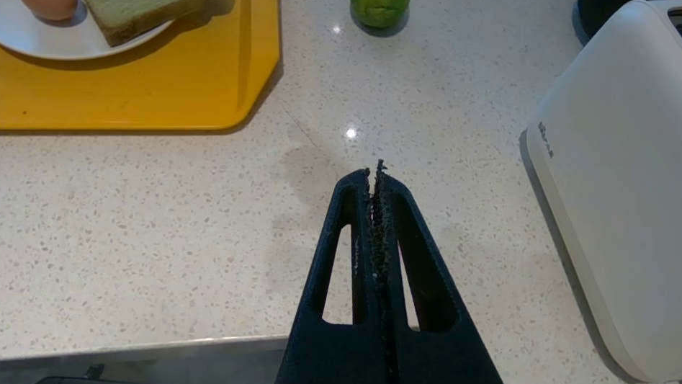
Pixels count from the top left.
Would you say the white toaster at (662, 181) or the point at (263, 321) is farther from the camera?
point at (263, 321)
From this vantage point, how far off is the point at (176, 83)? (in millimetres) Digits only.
420
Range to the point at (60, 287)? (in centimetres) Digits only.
31.6
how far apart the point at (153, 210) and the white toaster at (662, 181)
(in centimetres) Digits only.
34.4
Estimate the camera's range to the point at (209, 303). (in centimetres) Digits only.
32.4
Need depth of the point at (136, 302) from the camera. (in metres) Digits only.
0.318
